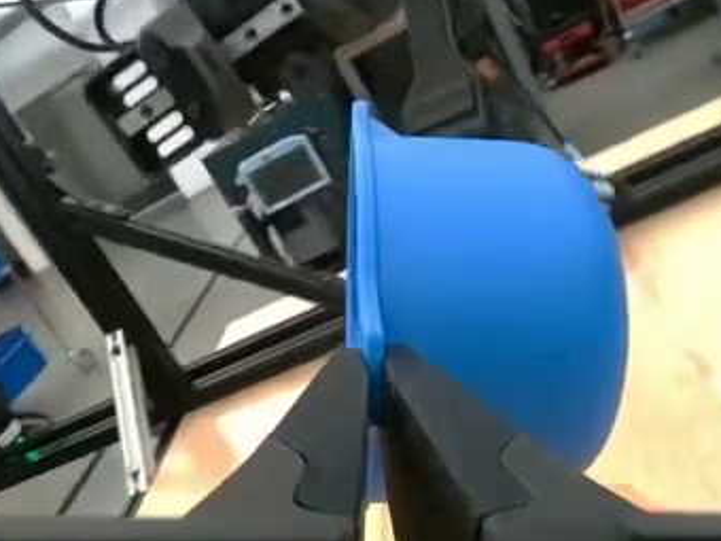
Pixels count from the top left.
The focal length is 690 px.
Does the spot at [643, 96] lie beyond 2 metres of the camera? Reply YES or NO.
YES
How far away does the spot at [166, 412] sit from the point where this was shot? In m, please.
0.641 metres
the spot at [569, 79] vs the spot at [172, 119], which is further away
the spot at [569, 79]
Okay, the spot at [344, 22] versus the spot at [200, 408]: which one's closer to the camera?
the spot at [344, 22]
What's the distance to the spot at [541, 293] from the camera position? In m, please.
0.122 metres
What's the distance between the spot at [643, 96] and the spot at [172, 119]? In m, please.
3.333 metres
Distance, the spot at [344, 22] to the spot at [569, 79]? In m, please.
3.984 metres
